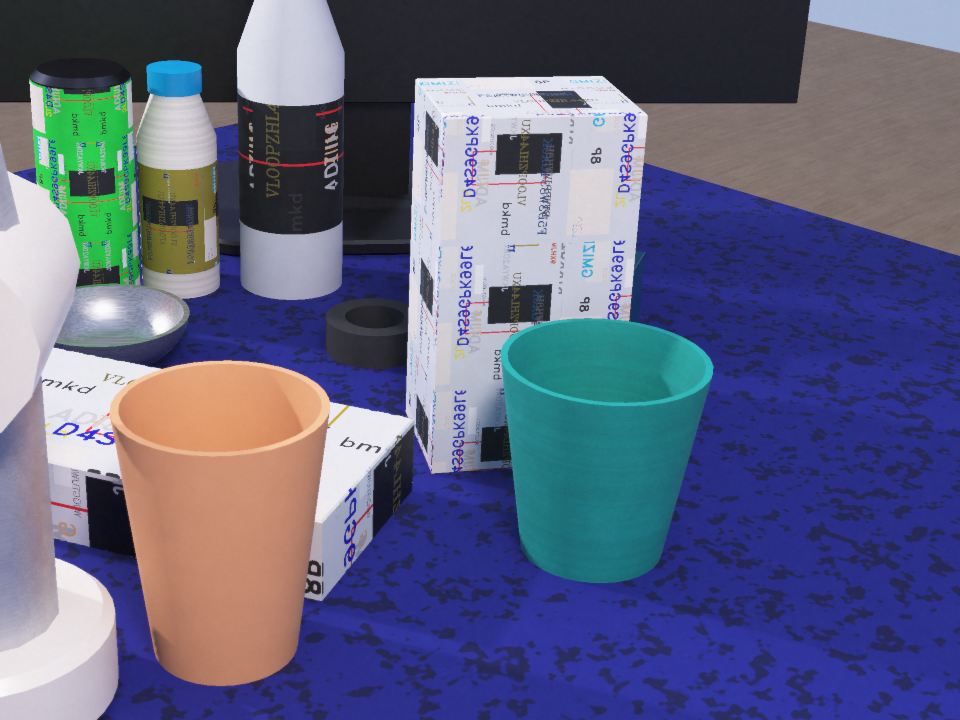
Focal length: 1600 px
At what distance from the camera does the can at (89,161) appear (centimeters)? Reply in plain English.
It's 85.5 cm away.
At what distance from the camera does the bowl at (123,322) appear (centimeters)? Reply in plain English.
It's 86.4 cm away.
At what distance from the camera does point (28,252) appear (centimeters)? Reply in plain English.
It's 49.8 cm away.
